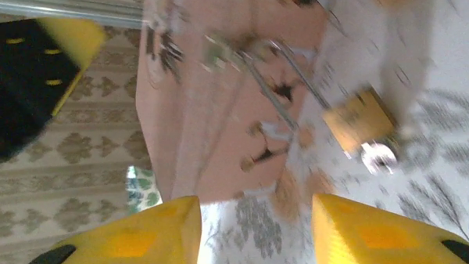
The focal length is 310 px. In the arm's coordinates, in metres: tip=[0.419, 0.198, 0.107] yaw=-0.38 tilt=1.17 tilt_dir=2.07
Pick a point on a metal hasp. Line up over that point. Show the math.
Metal hasp: at (247, 56)
Going straight down, the gripper lands at: (429, 188)
Offset right in the picture: about -0.063 m
Offset up in the picture: about 0.072 m
Picture right, in the arm's axes = (cos(yaw), sin(yaw)) = (cos(-0.38), sin(-0.38)) = (0.929, -0.371)
Picture up, in the arm's axes = (-sin(yaw), cos(yaw)) = (0.371, 0.929)
Move = offset right * picture right + offset up * picture up = -0.063 * (0.929, -0.371) + 0.072 * (0.371, 0.929) = (-0.032, 0.090) m
Goal = tip + move = (0.419, 0.198) + (-0.032, 0.090) = (0.387, 0.288) m
Distance to move = sqrt((-0.032)^2 + 0.090^2) = 0.096 m
Lined up already (within 0.02 m)? 0.096 >= 0.02, so no
